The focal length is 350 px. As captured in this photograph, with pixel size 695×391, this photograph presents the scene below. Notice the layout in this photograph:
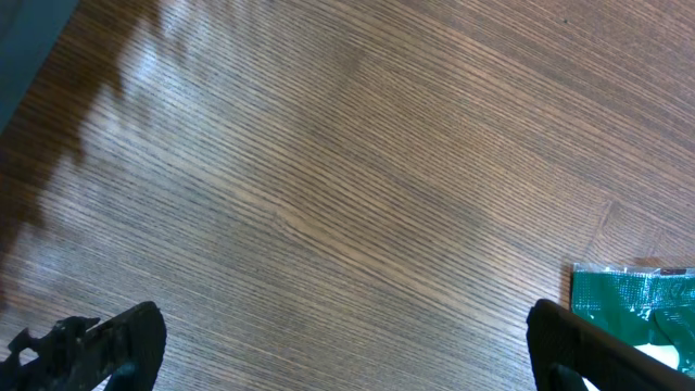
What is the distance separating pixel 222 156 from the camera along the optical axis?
0.564 ft

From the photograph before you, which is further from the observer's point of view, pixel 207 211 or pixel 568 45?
pixel 568 45

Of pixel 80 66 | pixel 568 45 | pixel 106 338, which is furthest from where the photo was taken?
pixel 568 45

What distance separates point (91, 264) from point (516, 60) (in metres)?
0.240

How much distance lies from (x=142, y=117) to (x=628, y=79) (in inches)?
10.41

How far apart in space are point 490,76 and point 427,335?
14.3 centimetres

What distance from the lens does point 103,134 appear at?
0.165 m

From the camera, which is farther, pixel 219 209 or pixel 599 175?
pixel 599 175

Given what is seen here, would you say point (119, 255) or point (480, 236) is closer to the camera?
point (119, 255)

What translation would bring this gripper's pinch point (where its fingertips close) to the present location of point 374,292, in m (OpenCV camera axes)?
(0.014, 0.016, 0.087)

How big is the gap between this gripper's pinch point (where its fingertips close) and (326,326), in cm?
9.1

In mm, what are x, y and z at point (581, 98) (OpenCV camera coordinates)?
(132, -56, 198)

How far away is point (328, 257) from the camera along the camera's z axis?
0.179 m

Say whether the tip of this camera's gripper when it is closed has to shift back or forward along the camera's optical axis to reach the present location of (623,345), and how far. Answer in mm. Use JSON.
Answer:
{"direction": "back", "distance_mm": 29}

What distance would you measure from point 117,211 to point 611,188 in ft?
0.865

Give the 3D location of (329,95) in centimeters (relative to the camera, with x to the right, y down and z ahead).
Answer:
(-1.0, -5.1, 17.9)

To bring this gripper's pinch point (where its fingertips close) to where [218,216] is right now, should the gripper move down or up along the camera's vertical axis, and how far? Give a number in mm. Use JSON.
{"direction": "up", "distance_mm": 24}

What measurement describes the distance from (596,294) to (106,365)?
23.0 cm

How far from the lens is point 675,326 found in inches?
8.06

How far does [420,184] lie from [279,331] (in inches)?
4.10

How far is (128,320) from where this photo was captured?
7.8 centimetres

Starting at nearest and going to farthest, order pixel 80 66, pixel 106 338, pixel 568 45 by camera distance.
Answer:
pixel 106 338
pixel 80 66
pixel 568 45

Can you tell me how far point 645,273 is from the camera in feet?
0.669

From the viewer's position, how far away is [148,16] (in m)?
0.167

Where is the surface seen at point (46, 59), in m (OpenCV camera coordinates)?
(-0.140, -0.063, 0.161)

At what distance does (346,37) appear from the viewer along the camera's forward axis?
0.591 ft

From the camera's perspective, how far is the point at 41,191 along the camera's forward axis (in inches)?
6.35
